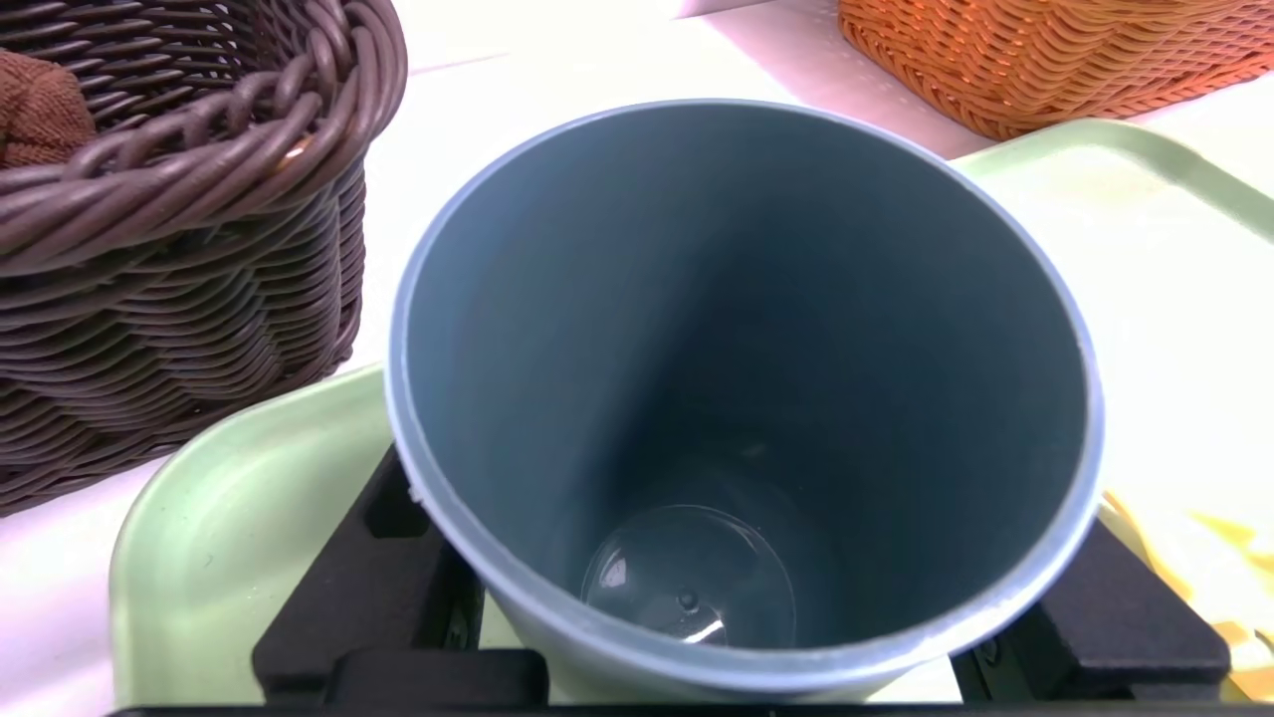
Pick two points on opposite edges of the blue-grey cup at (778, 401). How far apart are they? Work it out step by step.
True size ≈ 7.5 cm
Opposite edges: (389, 401), (1100, 401)
Apparent size = 1100 - 389 = 711 px
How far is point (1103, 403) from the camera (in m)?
0.067
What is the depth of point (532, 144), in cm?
8.8
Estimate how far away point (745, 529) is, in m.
0.165
